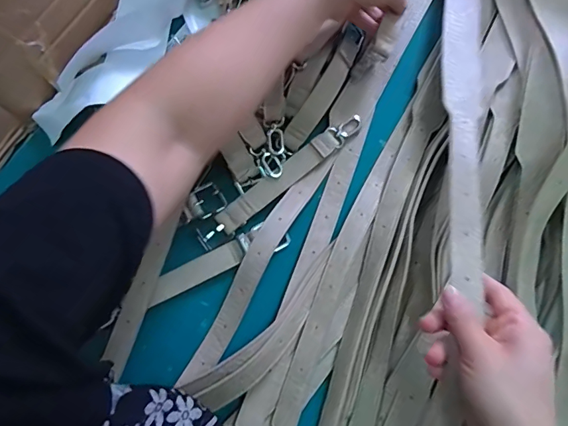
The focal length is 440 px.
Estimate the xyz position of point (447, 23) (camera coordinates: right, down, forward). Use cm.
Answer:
(17.9, -20.8, 47.8)

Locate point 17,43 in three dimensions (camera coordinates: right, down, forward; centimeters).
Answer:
(-27.2, -17.3, 43.8)

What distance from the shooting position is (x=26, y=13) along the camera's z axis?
16.90 inches

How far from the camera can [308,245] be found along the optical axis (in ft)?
1.497

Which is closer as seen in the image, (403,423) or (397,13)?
(403,423)

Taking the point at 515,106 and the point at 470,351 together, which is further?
the point at 515,106

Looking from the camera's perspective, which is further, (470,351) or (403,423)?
(403,423)

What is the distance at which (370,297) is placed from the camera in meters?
0.423

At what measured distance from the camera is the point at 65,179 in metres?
0.247

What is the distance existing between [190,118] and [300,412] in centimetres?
28.5

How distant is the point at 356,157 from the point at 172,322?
25.6 cm

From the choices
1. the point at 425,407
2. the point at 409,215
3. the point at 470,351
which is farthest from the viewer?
the point at 409,215

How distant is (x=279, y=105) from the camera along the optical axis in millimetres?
459

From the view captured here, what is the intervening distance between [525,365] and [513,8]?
0.395m

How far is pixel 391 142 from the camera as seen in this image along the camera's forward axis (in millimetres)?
480

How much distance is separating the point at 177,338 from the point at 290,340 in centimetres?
11.3

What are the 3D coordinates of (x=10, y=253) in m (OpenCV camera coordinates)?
(-0.127, 0.019, 0.206)

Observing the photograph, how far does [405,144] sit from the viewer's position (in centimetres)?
47.2

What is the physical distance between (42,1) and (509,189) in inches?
20.21

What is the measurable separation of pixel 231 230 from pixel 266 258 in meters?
0.052

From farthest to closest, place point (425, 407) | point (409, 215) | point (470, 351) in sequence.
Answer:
point (409, 215) > point (425, 407) > point (470, 351)

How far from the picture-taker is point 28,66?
46.1 centimetres

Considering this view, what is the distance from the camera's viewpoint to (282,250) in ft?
1.523
